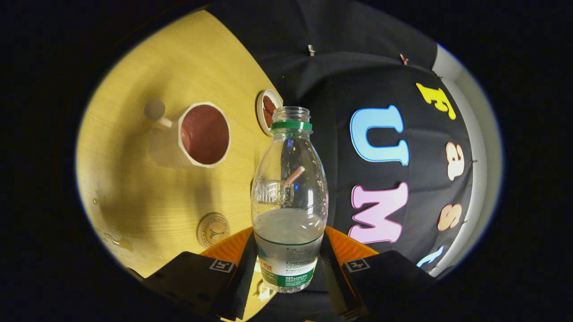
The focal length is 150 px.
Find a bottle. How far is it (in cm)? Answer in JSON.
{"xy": [289, 201], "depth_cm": 9.5}
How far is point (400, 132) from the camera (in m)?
0.54
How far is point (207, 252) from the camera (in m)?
0.08
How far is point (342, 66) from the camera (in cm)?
66.7
